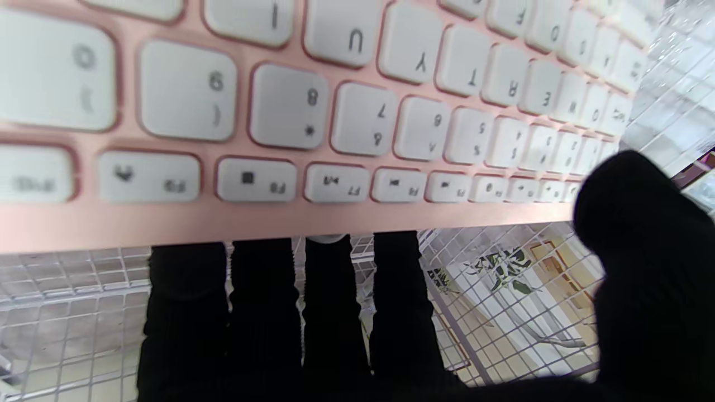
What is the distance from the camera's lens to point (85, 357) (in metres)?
0.279

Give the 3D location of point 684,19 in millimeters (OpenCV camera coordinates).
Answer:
(255, -139, 222)

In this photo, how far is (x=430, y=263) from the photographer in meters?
0.433

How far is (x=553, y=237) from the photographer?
599mm

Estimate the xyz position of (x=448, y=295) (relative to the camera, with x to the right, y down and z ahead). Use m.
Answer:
(0.172, 0.152, 0.509)

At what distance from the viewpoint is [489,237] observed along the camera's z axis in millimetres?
445

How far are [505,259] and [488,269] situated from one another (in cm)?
5.0

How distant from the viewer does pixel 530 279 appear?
1.869ft

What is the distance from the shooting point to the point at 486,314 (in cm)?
50.4

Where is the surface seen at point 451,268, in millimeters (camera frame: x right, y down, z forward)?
(190, 116, 550)

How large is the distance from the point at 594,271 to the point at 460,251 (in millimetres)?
373

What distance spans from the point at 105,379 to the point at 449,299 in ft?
1.489

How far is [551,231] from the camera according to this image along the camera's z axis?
55.8cm

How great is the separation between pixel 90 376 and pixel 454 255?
1.441ft

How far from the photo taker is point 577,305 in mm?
549

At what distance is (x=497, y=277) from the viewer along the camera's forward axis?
55.9 cm
